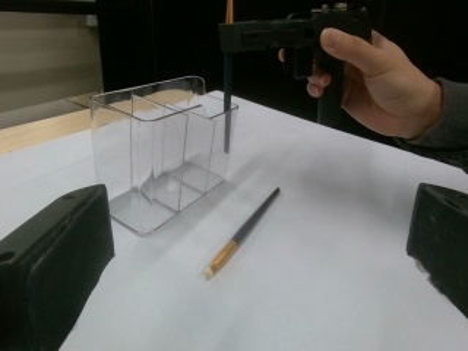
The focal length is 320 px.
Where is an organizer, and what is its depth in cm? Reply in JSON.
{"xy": [163, 125], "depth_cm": 21.8}
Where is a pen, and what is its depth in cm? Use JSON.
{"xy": [228, 249], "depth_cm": 25.0}
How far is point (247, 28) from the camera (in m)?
0.27
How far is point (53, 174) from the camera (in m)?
0.31
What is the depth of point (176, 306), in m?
0.21
